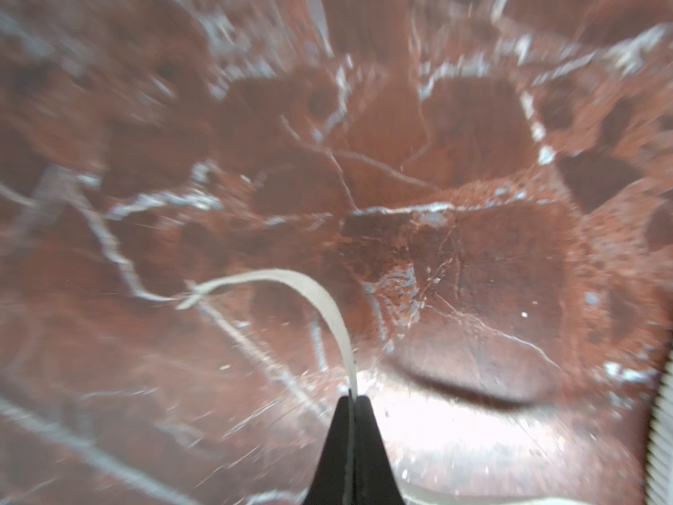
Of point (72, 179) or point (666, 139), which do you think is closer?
point (666, 139)

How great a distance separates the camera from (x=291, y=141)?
4.95 inches

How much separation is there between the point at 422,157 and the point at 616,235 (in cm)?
8.4

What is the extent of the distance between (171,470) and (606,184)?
23.9 cm

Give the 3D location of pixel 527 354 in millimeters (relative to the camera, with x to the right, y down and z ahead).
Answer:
(84, 42, 118)

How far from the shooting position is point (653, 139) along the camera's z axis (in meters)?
0.103

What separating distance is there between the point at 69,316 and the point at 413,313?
0.173 meters

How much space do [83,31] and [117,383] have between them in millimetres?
158

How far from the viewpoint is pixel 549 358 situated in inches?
4.60

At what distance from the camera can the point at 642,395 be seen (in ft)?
0.368

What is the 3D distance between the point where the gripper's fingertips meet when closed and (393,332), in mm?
42

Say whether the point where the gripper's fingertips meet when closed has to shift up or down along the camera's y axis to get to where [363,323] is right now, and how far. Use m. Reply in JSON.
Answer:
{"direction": "up", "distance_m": 0.020}

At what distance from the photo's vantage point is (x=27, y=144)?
14.7cm

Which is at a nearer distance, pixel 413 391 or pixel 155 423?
pixel 413 391

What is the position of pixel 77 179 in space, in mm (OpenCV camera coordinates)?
(-124, -33, 145)

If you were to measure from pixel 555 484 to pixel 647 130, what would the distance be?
146 mm

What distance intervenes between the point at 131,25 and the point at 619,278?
9.23 inches

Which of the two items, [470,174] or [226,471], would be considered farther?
[226,471]

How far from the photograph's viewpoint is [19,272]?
6.11 inches

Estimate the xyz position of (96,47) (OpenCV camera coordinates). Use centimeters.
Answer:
(-10.9, -8.7, 13.6)

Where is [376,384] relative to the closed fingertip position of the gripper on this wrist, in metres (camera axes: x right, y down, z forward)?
(0.014, 0.007, 0.036)

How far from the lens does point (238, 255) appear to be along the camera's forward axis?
0.135 metres

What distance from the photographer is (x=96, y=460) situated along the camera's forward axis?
0.525 feet

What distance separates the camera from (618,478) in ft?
0.385

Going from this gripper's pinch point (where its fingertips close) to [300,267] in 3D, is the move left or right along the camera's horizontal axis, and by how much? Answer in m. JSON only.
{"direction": "left", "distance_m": 0.021}
